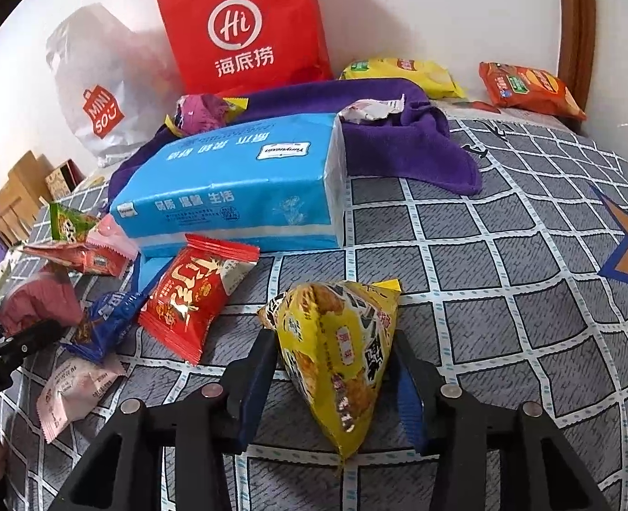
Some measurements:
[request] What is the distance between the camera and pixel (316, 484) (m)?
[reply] 0.080 m
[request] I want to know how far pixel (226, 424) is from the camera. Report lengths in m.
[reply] 0.066 m
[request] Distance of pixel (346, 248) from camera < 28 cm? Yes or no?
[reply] Yes
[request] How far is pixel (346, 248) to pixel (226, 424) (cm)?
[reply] 11.8 cm
